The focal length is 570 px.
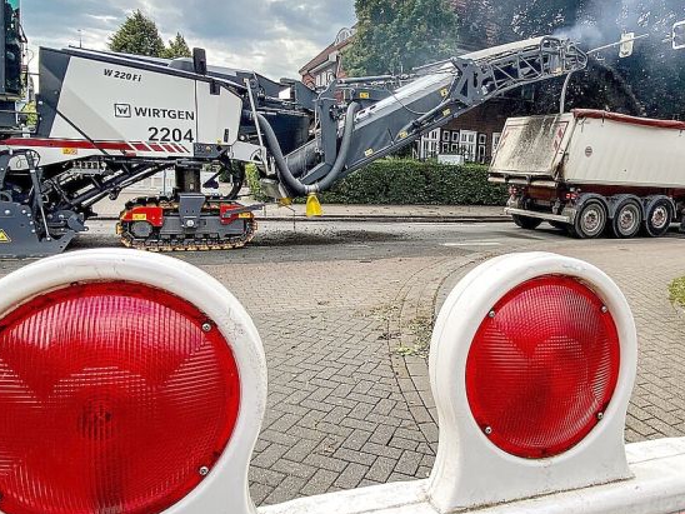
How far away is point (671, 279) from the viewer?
7.36 meters

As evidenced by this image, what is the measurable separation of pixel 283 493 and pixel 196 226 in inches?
313

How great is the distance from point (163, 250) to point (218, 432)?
9616 mm

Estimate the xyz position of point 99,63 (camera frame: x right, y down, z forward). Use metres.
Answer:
(-3.57, -2.91, 9.06)

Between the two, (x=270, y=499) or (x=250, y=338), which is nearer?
(x=250, y=338)

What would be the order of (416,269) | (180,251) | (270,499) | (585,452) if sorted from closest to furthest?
1. (585,452)
2. (270,499)
3. (416,269)
4. (180,251)

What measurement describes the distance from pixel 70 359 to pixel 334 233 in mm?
11873

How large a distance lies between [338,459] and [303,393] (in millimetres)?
870

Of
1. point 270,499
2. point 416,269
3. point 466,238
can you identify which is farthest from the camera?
point 466,238

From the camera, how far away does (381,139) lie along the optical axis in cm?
1134

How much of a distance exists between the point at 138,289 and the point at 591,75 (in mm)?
24375

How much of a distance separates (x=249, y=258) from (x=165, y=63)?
139 inches

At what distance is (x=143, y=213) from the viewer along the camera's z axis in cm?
989

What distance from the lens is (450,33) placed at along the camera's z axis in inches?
959

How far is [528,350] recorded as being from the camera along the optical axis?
1047 mm

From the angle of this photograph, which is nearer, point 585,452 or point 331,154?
point 585,452

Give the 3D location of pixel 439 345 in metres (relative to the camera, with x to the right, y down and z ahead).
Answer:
(0.18, 0.16, 1.04)

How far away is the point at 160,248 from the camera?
32.7ft

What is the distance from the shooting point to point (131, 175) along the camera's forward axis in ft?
33.1

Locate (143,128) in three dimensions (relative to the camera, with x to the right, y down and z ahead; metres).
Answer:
(-3.07, -2.03, 9.45)

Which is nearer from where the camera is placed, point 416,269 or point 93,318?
point 93,318

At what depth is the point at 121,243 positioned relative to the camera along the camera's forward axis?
10593 millimetres

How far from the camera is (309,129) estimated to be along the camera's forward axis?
1119 cm
